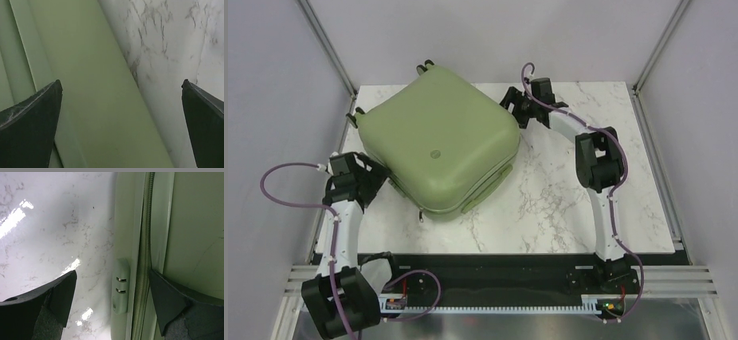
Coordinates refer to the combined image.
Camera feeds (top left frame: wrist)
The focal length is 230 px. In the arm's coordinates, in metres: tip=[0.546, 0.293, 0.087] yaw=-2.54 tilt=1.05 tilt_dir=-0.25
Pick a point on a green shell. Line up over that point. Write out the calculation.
Green shell: at (85, 91)
Where the gripper would land: (185, 70)
Offset right in the image ≈ -0.038 m
Offset up in the image ≈ -0.011 m
Image right, in the arm's axes = (cos(yaw), sin(yaw)) = (cos(-2.54), sin(-2.54)) = (-0.824, -0.566)
Image up, in the arm's axes = (-sin(yaw), cos(yaw)) = (0.566, -0.824)
Move = offset right · image right + offset up · image up = -0.038 · (-0.824, -0.566) + (-0.011) · (0.566, -0.824) = (0.025, 0.031) m
New position = tip + move = (0.546, 0.293) + (0.025, 0.031) = (0.571, 0.324) m
Distance to move = √(0.025² + 0.031²) = 0.040 m
Lined up before the move (within 0.02 m)? 0.040 ≥ 0.02, so no
